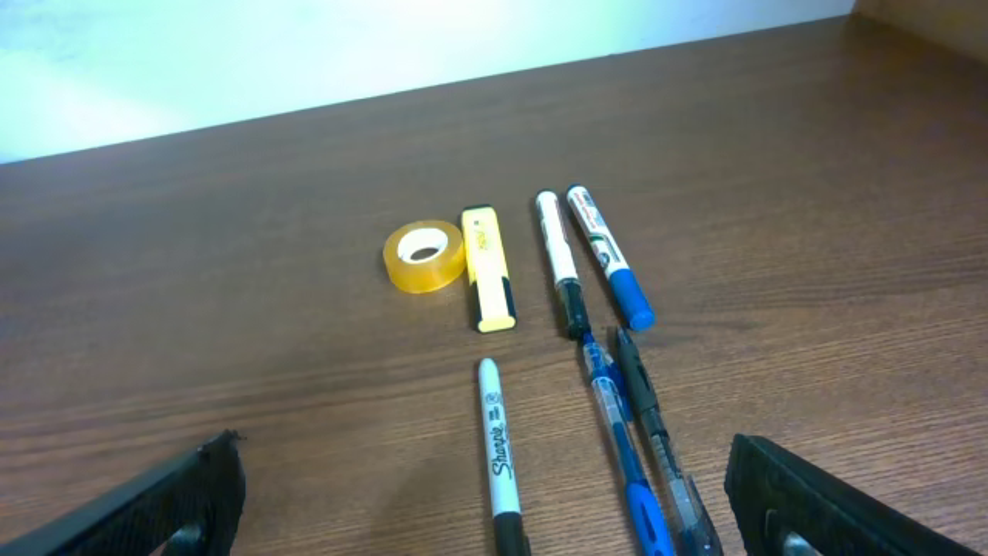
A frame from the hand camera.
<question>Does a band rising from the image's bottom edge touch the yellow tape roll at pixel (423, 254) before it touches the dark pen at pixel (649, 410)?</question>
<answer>no</answer>
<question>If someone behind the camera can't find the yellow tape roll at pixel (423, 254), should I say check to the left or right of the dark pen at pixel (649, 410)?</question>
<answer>left</answer>
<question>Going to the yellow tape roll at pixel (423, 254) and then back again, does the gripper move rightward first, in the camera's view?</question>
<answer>no</answer>
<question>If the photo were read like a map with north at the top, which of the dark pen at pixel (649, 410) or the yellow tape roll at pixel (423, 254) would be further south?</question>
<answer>the dark pen</answer>
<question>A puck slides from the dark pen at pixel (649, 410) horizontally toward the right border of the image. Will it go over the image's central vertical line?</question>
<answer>no</answer>
